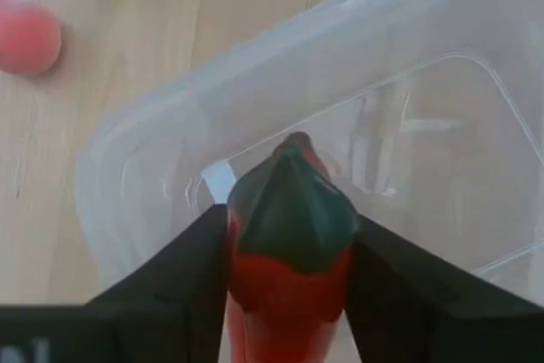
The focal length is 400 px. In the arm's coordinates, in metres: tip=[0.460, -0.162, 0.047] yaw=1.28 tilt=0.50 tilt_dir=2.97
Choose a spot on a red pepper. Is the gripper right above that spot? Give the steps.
Red pepper: pixel (290, 247)
Where the gripper would land: (270, 228)
Error right in the picture ~ 0.003 m
Error up in the picture ~ -0.003 m
Picture right, in the arm's axes = (cos(yaw), sin(yaw)) = (cos(1.28), sin(1.28)) = (0.287, 0.958)
Picture up, in the arm's axes = (-sin(yaw), cos(yaw)) = (-0.958, 0.287)
Move = error right * picture right + error up * picture up = 0.003 * (0.287, 0.958) + (-0.003) * (-0.958, 0.287) = (0.004, 0.002) m
New position = tip + move = (0.460, -0.162) + (0.004, 0.002) = (0.464, -0.160) m
Distance to move = sqrt(0.004**2 + 0.002**2) = 0.004 m
Lined up (within 0.02 m)? 0.004 < 0.02, so yes
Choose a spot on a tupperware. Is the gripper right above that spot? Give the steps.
Tupperware: pixel (430, 124)
Where the gripper would land: (270, 228)
Error right in the picture ~ 0.065 m
Error up in the picture ~ 0.039 m
Picture right, in the arm's axes = (cos(yaw), sin(yaw)) = (cos(1.28), sin(1.28)) = (0.287, 0.958)
Picture up, in the arm's axes = (-sin(yaw), cos(yaw)) = (-0.958, 0.287)
Move = error right * picture right + error up * picture up = 0.065 * (0.287, 0.958) + 0.039 * (-0.958, 0.287) = (-0.019, 0.073) m
New position = tip + move = (0.460, -0.162) + (-0.019, 0.073) = (0.441, -0.089) m
Distance to move = sqrt((-0.019)**2 + 0.073**2) = 0.075 m
Lined up (within 0.02 m)? 0.075 >= 0.02, so no
